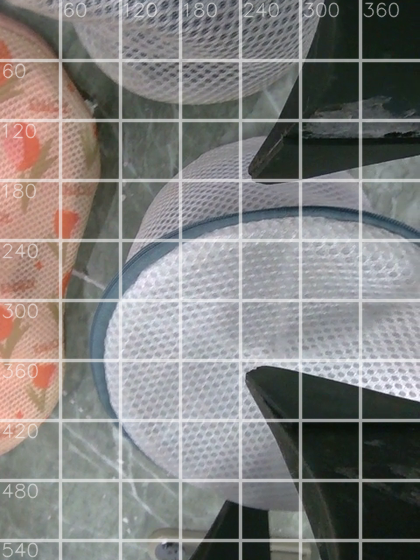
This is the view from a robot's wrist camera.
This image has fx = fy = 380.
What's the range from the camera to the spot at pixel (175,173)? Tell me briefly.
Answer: 10.6 inches from the camera.
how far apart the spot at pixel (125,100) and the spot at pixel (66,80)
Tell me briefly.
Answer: It comes to 1.7 inches.
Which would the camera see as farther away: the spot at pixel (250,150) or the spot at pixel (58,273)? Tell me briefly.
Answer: Probably the spot at pixel (58,273).
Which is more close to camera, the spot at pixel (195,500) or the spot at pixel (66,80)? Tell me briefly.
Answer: Pretty sure it's the spot at pixel (66,80).
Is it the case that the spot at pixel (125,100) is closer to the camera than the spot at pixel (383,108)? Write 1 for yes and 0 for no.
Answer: 0
